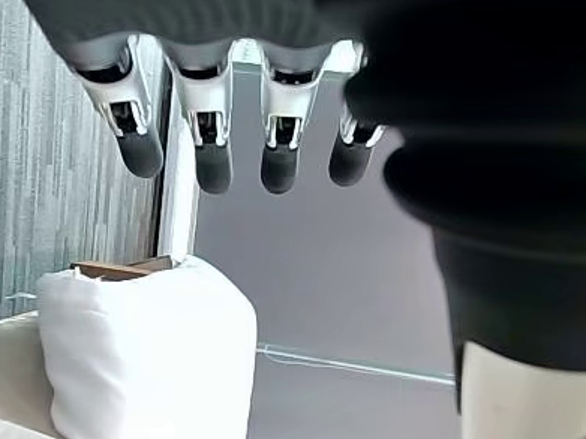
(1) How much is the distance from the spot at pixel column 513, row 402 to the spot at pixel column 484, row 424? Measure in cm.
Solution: 1.3 cm
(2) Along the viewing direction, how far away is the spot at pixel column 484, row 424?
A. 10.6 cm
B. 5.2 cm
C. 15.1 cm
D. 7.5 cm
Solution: A.
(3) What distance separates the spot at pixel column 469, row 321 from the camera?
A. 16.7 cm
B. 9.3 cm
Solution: B.
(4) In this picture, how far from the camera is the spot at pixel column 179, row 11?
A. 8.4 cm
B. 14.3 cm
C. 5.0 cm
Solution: A.
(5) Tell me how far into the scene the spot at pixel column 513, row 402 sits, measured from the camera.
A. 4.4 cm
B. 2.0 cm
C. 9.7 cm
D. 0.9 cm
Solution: C.
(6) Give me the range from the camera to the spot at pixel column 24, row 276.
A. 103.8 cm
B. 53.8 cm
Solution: A.
